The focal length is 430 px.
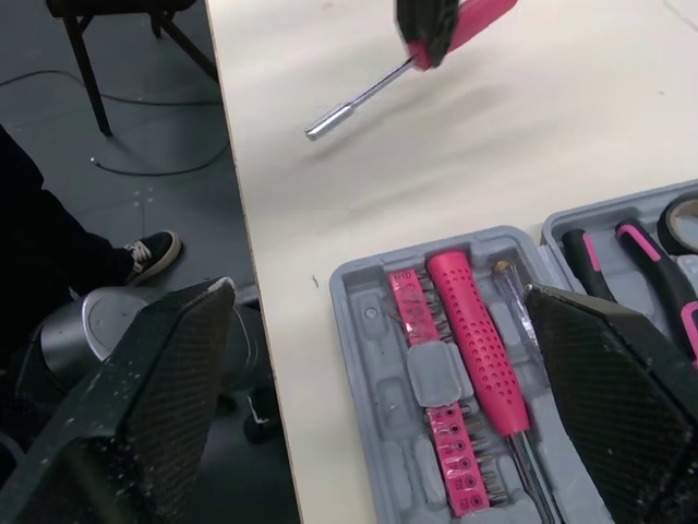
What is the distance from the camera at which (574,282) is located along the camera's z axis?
0.761ft

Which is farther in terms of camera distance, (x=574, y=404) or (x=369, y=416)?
(x=369, y=416)

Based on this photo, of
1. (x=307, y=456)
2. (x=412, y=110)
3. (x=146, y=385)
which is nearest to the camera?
(x=146, y=385)

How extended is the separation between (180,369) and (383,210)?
231 millimetres

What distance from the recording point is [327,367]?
0.796ft

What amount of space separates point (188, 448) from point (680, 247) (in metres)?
0.271

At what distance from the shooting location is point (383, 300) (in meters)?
0.248

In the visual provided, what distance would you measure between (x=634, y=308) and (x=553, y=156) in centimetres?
11.9

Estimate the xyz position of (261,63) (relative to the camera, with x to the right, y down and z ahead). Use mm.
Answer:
(-82, -186, 390)

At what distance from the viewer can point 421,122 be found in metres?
0.323

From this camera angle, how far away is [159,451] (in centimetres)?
6.4

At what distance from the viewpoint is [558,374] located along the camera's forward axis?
0.087 meters

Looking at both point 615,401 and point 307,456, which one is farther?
point 307,456

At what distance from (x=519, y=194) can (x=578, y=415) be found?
224 millimetres

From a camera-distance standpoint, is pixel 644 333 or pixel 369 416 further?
pixel 369 416

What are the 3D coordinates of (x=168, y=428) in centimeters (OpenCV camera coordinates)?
(-2.8, 2.5, 6.6)

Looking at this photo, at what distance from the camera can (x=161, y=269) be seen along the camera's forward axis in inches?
44.34

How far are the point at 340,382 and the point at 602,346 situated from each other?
0.180 m

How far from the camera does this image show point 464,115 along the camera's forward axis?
32.1 centimetres

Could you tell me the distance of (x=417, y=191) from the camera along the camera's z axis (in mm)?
293

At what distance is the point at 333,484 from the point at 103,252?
3.163ft

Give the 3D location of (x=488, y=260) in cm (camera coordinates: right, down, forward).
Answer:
(8.0, -0.3, 24.6)

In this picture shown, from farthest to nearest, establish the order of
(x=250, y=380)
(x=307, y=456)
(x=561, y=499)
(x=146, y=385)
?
(x=250, y=380) → (x=307, y=456) → (x=561, y=499) → (x=146, y=385)
